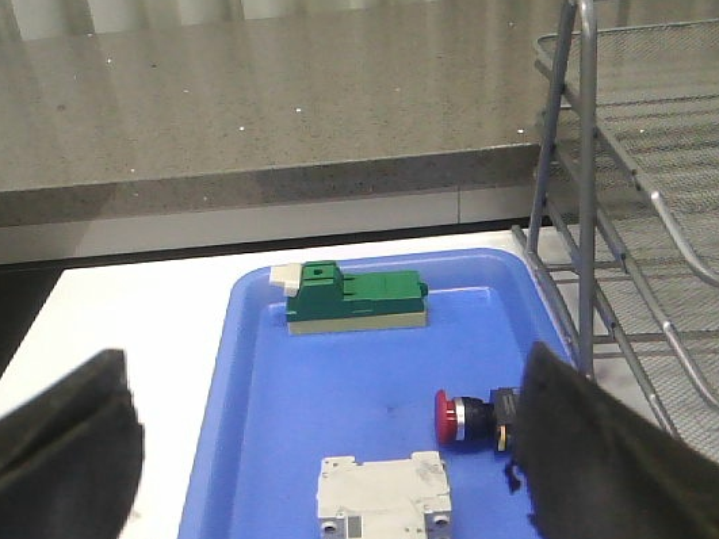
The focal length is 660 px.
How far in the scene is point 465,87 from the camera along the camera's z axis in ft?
2.567

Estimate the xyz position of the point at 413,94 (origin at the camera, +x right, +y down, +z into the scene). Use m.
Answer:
(0.063, -0.206, 0.777)

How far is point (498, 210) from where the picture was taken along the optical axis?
68.1 centimetres

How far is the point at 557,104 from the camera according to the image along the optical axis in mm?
500

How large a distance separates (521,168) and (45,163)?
1.619 ft

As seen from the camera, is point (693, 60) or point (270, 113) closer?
point (693, 60)

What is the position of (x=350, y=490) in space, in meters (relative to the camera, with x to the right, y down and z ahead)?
(-0.006, 0.129, 0.393)

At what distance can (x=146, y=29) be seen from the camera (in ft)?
3.922

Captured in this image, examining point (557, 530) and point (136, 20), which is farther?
point (136, 20)

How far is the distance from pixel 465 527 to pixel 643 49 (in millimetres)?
433

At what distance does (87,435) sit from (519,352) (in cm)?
47.1

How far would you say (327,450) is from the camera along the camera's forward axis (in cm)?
46.5

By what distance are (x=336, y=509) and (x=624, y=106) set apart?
1.224 feet

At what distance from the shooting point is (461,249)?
607 mm

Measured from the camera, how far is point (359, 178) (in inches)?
25.62

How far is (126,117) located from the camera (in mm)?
796

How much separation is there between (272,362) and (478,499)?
200 millimetres

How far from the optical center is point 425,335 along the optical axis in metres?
0.558

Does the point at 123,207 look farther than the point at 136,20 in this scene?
No

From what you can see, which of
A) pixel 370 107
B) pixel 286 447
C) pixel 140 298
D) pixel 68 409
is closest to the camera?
pixel 68 409

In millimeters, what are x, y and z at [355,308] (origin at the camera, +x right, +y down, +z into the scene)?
(-3, 32, 556)

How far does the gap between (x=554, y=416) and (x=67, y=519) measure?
69mm

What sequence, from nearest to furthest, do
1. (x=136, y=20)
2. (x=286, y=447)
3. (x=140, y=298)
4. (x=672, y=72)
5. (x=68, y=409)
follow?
(x=68, y=409)
(x=286, y=447)
(x=672, y=72)
(x=140, y=298)
(x=136, y=20)
